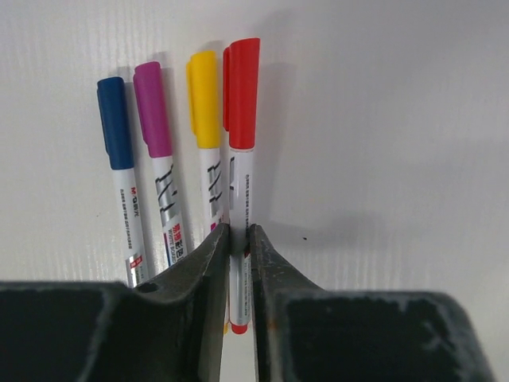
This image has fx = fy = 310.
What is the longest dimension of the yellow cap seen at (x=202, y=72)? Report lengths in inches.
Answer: 1.6 in
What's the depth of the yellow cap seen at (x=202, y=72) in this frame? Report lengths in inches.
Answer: 5.3 in
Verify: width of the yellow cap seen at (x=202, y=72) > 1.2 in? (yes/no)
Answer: No
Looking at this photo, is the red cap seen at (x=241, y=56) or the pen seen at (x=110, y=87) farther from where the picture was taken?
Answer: The pen
